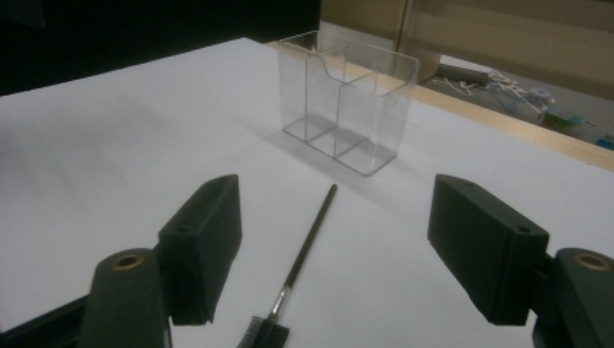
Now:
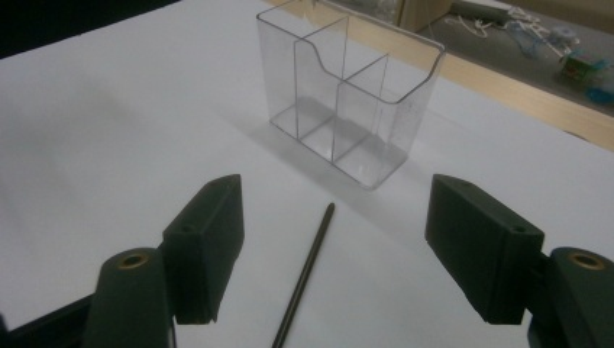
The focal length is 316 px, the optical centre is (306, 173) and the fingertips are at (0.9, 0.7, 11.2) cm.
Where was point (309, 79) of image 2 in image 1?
[316, 89]
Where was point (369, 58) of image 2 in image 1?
[364, 72]
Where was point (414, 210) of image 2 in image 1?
[405, 194]
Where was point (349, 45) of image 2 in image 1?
[348, 66]
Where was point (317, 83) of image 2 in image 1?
[323, 92]
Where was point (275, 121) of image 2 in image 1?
[287, 128]
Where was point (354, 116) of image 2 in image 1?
[351, 125]
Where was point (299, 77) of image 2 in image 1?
[308, 90]
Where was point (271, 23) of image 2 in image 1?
[289, 46]
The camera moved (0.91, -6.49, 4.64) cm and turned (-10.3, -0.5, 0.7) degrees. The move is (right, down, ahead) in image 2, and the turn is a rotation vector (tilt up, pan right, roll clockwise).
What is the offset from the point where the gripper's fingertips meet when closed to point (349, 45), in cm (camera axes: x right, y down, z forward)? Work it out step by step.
In image 1: (348, 66)
Lens distortion: small
Corrected for the turn = (348, 66) rotated by (10.3, 0.5, -0.7) degrees = (353, -3)
Disparity in y = -3 - 45 = -48 px
Pixels from centre = -3 - 173 = -176 px
Depth = (focal length × move down - pixels from centre × move ahead) / disparity = (316 × (-6.49) - (-176) × 4.64) / (-48) = (-2050.84 - (-816.64)) / (-48) = -1234.2 / (-48) = 25.7 cm
Right of the camera = (x - centre x) × depth / focal length = (349 - 306) × 25.7 / 316 = 3.5 cm
Down from the camera = (y - centre y) × depth / focal length = (45 - 173) × 25.7 / 316 = -10.4 cm
From the fingertips = (right, down, depth) - fingertips = (3.5, -10.4, 25.7) - (0.9, 0.7, 11.2) = (2.6, -11.1, 14.5) cm
Is that point where the fingertips would close? no
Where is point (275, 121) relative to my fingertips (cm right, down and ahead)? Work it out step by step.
In image 1: (287, 128)
Lens distortion: small
Corrected for the turn = (287, 128) rotated by (10.3, 0.5, -0.7) degrees = (288, 68)
Disparity in y = 68 - 121 = -53 px
Pixels from centre = 68 - 173 = -105 px
Depth = (focal length × move down - pixels from centre × move ahead) / disparity = (316 × (-6.49) - (-105) × 4.64) / (-53) = (-2050.84 - (-487.2)) / (-53) = -1563.64 / (-53) = 29.5 cm
Right of the camera = (x - centre x) × depth / focal length = (275 - 306) × 29.5 / 316 = -2.9 cm
Down from the camera = (y - centre y) × depth / focal length = (121 - 173) × 29.5 / 316 = -4.9 cm
From the fingertips = (right, down, depth) - fingertips = (-2.9, -4.9, 29.5) - (0.9, 0.7, 11.2) = (-3.8, -5.6, 18.3) cm
Is that point where the fingertips would close? no
